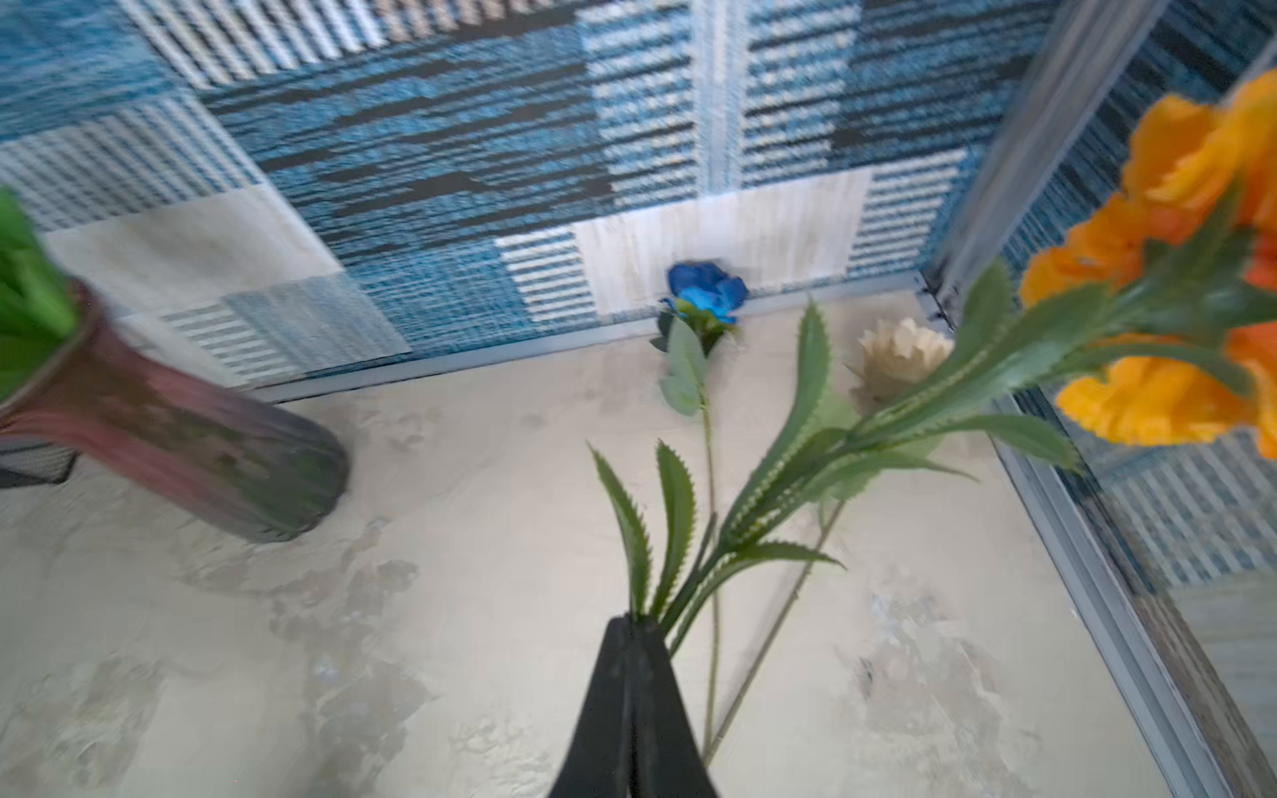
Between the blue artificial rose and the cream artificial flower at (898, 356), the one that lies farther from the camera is the blue artificial rose.
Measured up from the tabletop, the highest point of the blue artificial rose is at 5.9 centimeters.
